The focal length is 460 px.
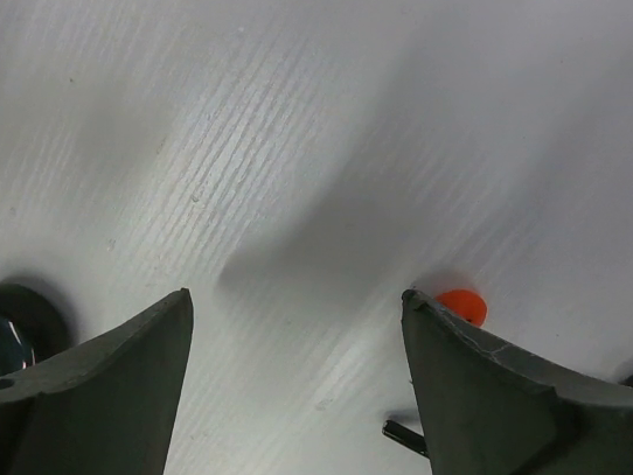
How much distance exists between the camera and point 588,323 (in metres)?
0.144

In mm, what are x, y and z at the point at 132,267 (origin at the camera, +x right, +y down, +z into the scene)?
(-69, 11, 169)

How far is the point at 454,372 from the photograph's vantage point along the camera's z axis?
0.099 metres

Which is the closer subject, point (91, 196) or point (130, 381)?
point (130, 381)

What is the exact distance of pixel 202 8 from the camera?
0.140m

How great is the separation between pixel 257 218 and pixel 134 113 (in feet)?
0.180

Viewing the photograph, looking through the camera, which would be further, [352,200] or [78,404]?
[352,200]

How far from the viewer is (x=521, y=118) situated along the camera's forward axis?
0.132 metres

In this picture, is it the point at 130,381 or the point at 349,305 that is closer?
the point at 130,381

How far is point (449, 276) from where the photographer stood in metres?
0.148

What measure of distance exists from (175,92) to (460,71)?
3.50 inches

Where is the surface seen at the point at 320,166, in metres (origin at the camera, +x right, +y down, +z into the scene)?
(0.001, -0.023, 0.146)

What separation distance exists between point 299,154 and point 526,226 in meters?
0.073

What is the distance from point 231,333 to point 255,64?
94 mm

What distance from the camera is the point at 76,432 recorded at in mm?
71

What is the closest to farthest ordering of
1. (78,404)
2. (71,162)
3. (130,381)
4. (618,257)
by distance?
(78,404), (130,381), (618,257), (71,162)

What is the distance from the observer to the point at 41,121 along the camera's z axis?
16.0 centimetres

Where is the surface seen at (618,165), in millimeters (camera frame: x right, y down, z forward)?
(85, -20, 131)

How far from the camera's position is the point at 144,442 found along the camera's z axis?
0.330 ft

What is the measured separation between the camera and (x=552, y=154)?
133 mm

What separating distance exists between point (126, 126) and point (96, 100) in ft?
0.045

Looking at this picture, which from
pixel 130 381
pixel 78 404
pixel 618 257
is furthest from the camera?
pixel 618 257
